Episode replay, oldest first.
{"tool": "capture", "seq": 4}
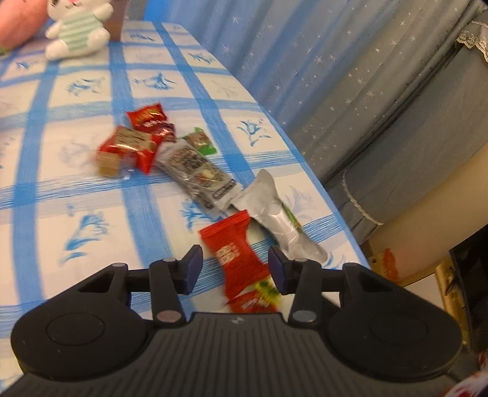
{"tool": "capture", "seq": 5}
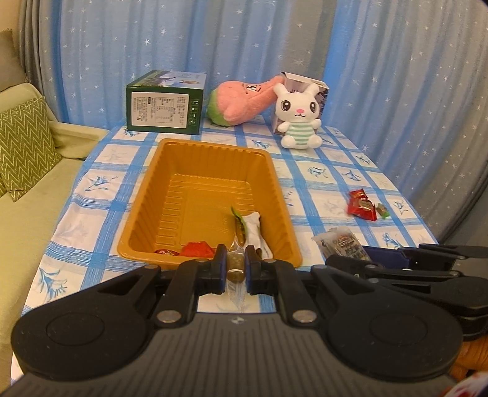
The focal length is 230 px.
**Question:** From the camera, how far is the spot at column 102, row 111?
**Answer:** ~0.984 meters

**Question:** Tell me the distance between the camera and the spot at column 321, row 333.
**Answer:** ~0.054 meters

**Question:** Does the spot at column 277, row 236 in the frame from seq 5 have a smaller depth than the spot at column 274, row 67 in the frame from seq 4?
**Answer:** yes

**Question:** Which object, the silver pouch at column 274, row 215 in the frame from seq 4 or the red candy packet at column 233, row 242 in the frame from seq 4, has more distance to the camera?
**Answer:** the silver pouch

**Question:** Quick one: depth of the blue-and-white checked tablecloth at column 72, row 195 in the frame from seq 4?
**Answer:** ~0.165 meters

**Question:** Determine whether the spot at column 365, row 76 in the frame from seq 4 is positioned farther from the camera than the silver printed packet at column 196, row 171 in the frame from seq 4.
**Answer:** yes

